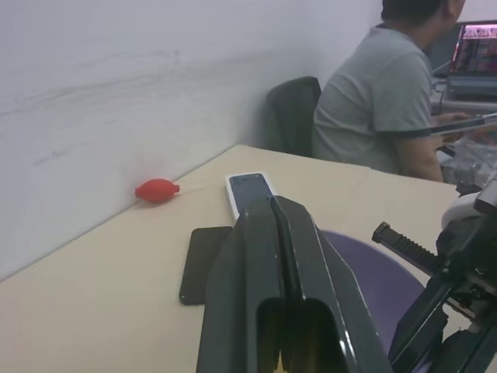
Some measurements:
Seen from the camera, the white box lies at a depth of 61 cm.
At full length, the red bulb measures close to 8 cm.
The z-distance from the camera to the seated person is 82 cm.
